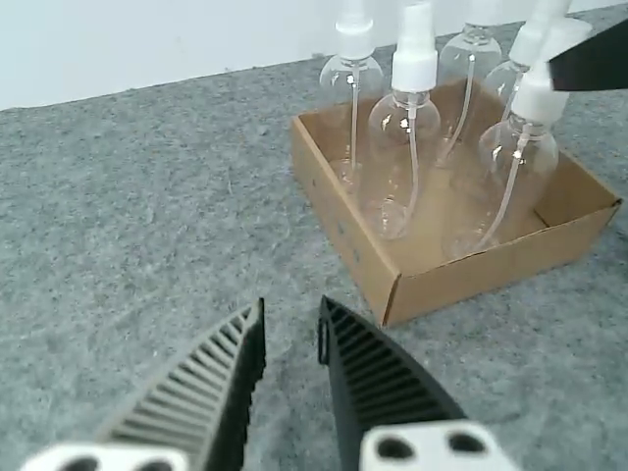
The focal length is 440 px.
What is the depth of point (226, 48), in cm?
43.7
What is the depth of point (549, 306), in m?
0.267
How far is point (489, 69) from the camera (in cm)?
31.5
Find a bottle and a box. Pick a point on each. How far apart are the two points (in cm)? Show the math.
Bottle: at (404, 122), depth ~ 24.2 cm
Box: at (406, 279), depth ~ 22.3 cm
Offset across the image ~ 8.4 cm
Depth offset = 24.2 - 22.3 = 1.9 cm
Distance = sqrt(offset across the image**2 + depth offset**2) = sqrt(8.4**2 + 1.9**2) = 8.6 cm
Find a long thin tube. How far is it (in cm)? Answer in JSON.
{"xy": [522, 142], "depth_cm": 22.6}
